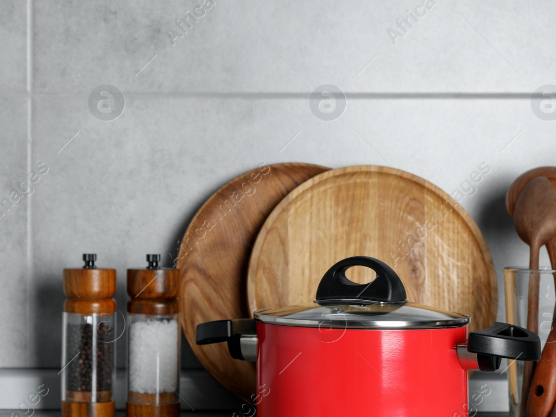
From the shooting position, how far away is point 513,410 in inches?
36.3

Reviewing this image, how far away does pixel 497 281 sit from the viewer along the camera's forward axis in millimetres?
1075

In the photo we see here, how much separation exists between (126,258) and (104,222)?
0.21 ft

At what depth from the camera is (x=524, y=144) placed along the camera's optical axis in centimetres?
111

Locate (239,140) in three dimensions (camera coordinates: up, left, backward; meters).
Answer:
(0.10, 0.06, -1.08)

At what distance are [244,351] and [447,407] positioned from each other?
0.74ft

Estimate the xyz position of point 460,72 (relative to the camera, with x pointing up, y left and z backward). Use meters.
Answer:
(0.20, -0.27, -1.11)

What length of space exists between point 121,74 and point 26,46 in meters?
0.15

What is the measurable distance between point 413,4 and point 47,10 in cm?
55

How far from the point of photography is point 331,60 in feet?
3.58

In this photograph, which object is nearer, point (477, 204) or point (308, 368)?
point (308, 368)

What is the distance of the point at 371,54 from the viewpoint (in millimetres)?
1097

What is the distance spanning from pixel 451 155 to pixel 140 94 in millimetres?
475

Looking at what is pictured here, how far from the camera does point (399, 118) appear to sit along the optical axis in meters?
1.10

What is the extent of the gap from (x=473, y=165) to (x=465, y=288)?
19cm

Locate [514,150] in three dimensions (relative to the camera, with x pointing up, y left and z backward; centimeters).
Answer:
(9, -35, -110)

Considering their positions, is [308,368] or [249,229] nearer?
[308,368]

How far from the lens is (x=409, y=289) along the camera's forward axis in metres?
1.03

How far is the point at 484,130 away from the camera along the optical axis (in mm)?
1105

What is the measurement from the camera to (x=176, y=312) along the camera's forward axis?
0.95 meters

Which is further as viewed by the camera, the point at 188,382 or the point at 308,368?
the point at 188,382
